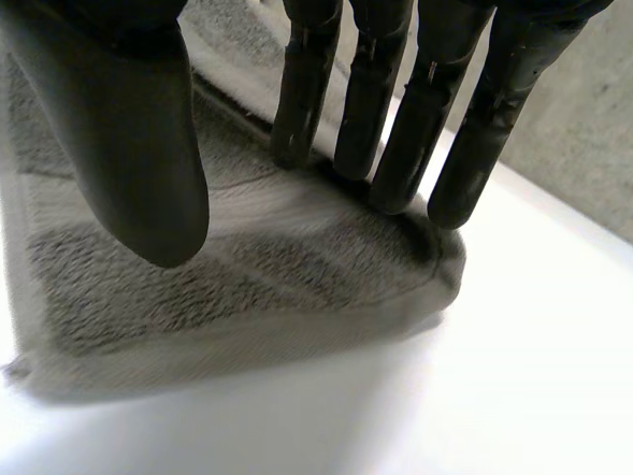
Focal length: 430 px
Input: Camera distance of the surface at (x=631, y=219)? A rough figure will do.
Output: ~570 mm
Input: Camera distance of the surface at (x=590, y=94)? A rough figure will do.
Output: ~576 mm
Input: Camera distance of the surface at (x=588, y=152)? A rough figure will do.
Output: ~589 mm
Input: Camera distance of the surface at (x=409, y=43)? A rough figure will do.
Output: ~722 mm
